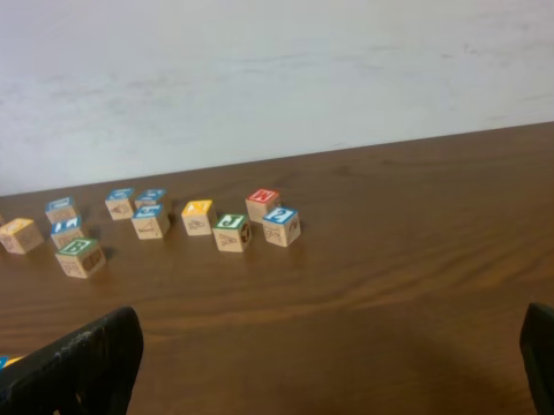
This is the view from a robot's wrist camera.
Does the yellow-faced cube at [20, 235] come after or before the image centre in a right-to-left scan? After
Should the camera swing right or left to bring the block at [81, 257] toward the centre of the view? Left
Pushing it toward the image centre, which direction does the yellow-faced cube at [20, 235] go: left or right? Right
